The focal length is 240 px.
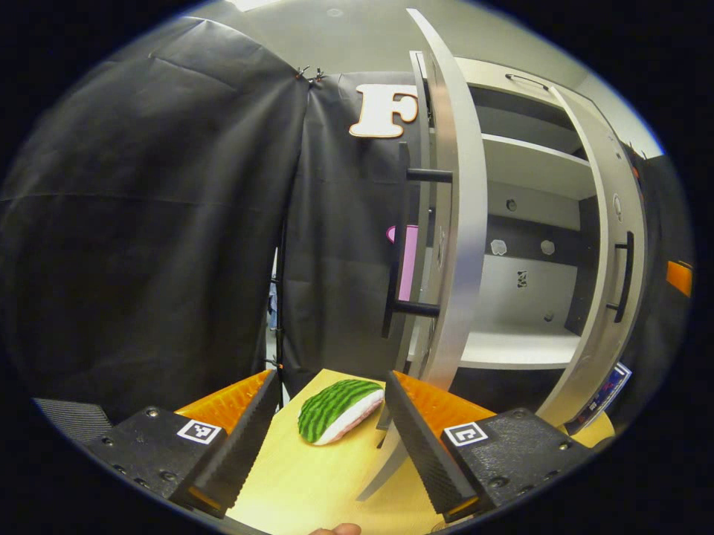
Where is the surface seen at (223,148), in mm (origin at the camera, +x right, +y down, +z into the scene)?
(-304, -320, 427)

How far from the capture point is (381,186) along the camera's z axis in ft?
2.216

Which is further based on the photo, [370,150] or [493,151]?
[370,150]

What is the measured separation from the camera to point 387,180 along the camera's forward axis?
2.194ft

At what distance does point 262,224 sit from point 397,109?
1.997ft

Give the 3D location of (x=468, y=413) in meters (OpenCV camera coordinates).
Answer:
(0.050, 0.071, 0.076)

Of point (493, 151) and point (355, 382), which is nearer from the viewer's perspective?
point (493, 151)

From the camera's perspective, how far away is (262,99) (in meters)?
0.501

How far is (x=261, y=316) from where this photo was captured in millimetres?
607

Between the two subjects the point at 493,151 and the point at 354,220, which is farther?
the point at 354,220

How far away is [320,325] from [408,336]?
0.460 meters

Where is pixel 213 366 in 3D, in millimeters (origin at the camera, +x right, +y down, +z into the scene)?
(-336, 268, 441)

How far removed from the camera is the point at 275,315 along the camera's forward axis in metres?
0.693

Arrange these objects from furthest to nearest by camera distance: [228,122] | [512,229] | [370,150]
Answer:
[370,150] > [512,229] > [228,122]

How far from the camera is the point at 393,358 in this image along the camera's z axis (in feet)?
2.255

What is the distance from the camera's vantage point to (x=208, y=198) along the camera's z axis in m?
0.419

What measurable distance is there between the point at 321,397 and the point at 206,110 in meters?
0.792

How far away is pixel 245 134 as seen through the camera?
47.6cm

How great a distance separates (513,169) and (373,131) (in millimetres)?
447

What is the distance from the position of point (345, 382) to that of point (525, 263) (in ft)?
1.877

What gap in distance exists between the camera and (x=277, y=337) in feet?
2.251

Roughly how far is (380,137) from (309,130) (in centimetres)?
26.1

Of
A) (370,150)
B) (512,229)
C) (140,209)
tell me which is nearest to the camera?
(140,209)
